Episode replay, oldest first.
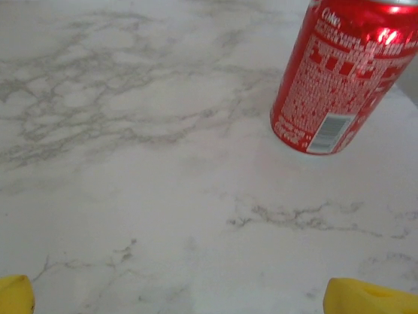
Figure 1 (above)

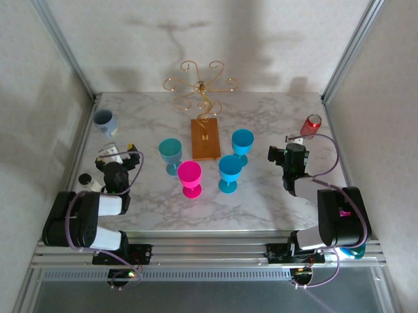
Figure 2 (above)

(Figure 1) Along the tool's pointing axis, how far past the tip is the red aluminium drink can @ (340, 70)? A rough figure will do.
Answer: The fingertips would draw level with the red aluminium drink can @ (340, 70) after a forward move of 108 mm.
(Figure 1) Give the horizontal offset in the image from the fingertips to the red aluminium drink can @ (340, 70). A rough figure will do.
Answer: Laterally, the red aluminium drink can @ (340, 70) lies away from the gripper tips by 91 mm to the right.
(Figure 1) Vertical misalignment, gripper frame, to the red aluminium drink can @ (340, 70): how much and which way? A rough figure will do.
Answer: In the wrist view, the vertical jog that puts the tool tip in line with the red aluminium drink can @ (340, 70) is 58 mm up.
